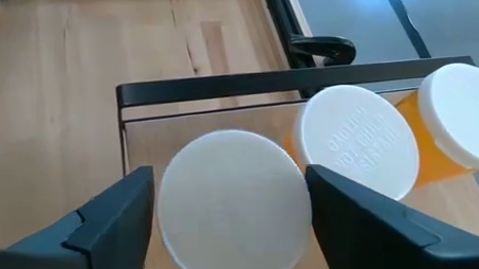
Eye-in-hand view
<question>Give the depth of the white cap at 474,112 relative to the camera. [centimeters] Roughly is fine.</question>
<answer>Estimated at 13 cm.</answer>
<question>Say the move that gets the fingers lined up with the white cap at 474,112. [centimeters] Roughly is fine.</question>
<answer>Translate 10 cm right and 1 cm up.</answer>
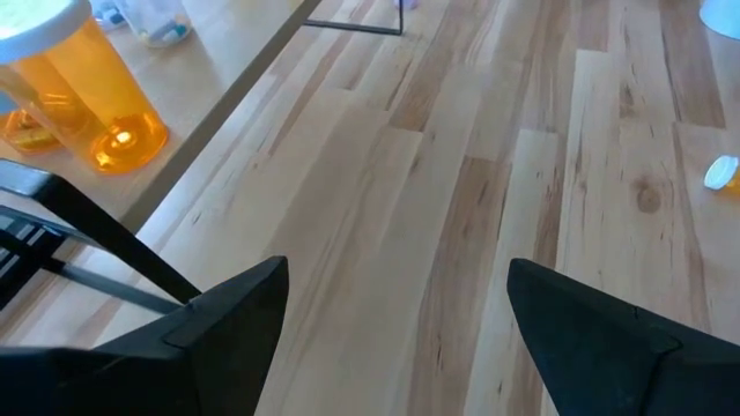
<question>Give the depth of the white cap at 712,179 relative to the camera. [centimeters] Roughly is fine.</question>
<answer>Estimated at 31 cm.</answer>
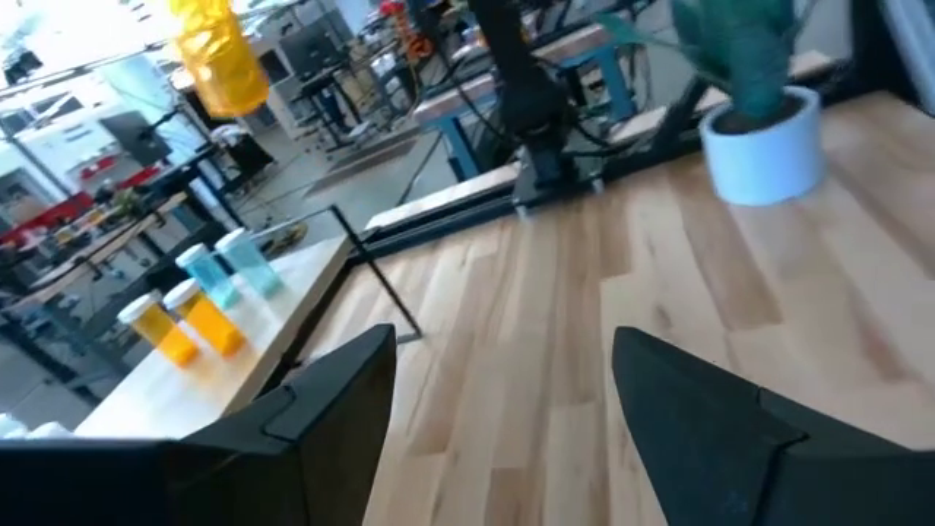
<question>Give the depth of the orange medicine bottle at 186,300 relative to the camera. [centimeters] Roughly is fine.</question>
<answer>Estimated at 36 cm.</answer>
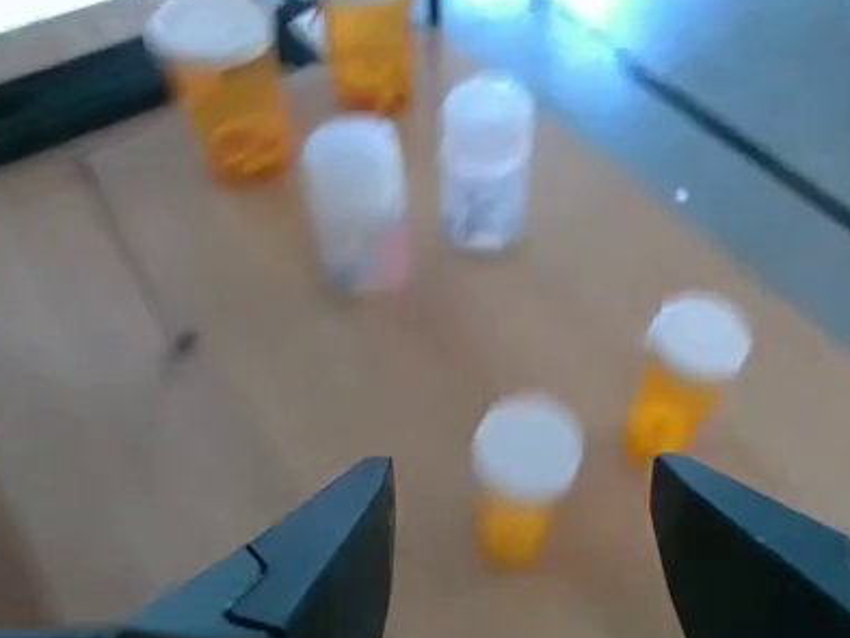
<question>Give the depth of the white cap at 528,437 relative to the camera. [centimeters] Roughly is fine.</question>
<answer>Estimated at 17 cm.</answer>
